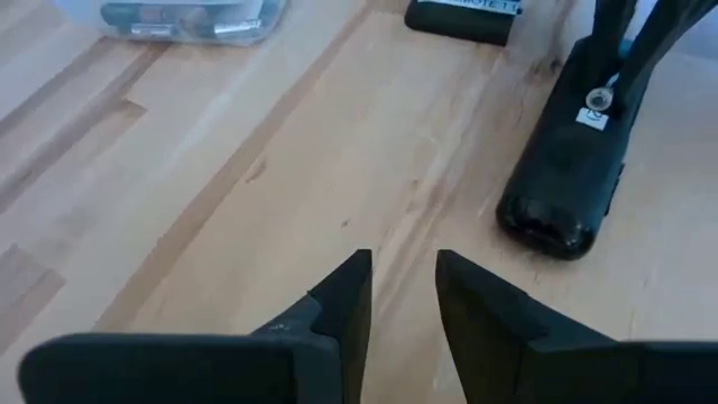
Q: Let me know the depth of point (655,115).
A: 19.1 centimetres
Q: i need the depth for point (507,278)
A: 16.0 centimetres
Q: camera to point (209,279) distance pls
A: 17.0 centimetres
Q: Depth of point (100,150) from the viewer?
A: 21.5 centimetres
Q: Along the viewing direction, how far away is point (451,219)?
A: 17.5 centimetres
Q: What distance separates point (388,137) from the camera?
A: 20.2 centimetres
